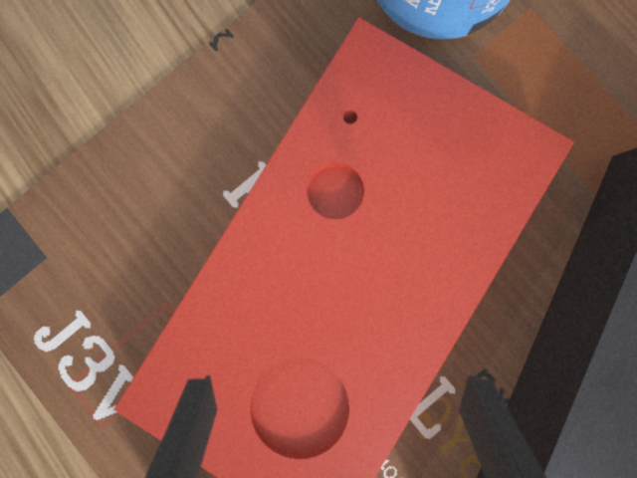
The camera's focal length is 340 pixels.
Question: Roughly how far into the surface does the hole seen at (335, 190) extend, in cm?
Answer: 0.7 cm

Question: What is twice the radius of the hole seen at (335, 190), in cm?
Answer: 2.5 cm

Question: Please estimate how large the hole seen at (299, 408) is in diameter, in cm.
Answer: 4.2 cm

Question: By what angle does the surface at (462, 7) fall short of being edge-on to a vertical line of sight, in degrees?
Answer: 0 deg

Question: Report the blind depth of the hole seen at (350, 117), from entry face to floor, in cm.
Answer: 0.9 cm

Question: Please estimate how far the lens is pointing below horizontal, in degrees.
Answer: 87 deg

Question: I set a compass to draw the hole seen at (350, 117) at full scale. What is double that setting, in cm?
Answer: 0.6 cm

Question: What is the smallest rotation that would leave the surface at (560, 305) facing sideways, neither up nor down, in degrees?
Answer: 0 deg

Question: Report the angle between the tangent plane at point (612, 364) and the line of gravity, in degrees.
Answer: 90 deg

